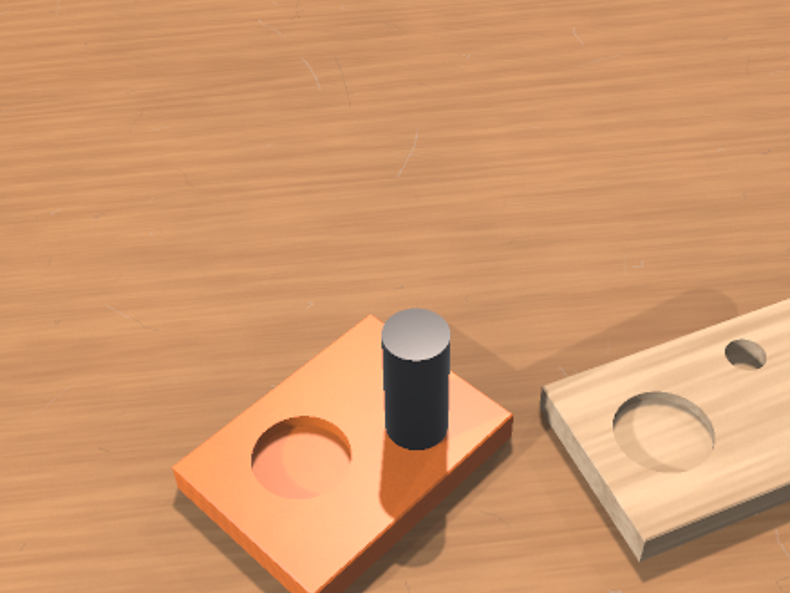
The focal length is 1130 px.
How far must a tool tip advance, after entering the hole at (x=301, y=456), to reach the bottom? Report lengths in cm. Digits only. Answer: 0.4
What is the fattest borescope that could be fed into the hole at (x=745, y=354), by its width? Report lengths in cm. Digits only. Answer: 1.1
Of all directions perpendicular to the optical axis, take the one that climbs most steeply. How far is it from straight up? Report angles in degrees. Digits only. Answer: 47
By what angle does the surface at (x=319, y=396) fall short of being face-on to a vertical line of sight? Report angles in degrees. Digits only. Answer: 0
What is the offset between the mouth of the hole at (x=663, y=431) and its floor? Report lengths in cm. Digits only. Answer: 0.3
